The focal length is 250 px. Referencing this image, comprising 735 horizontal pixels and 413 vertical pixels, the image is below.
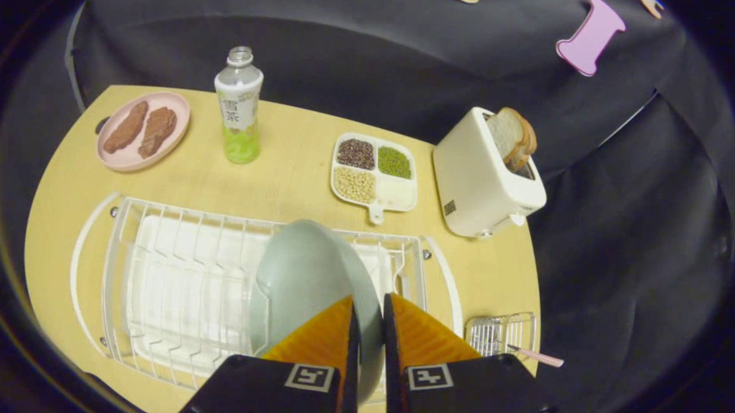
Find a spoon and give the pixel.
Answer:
(536, 356)

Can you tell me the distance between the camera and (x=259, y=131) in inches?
17.07

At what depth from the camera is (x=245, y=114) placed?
11.60 inches

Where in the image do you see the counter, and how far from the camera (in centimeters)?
(288,178), 41.0 centimeters

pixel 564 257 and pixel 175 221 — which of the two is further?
pixel 564 257

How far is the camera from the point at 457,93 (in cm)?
50.6

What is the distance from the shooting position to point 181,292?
254 mm

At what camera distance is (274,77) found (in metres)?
0.456

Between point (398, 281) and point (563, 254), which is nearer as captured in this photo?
point (398, 281)

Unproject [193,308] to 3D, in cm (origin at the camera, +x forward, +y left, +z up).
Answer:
(25.1, 23.4, -15.8)

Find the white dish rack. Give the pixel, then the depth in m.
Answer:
(178, 287), 0.254 m

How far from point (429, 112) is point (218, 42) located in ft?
1.747

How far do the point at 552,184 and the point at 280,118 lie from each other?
0.979 metres

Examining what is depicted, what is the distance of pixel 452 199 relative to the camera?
0.452 meters

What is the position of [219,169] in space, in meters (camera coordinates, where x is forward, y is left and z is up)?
(0.366, 0.247, 0.068)

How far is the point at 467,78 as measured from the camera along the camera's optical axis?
46.2 centimetres

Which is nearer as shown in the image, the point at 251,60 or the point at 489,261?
the point at 251,60

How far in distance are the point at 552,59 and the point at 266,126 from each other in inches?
26.33

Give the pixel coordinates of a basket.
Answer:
(501,333)

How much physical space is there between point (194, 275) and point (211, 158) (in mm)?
227

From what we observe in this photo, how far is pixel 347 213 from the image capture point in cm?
41.5

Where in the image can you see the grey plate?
[308,279]
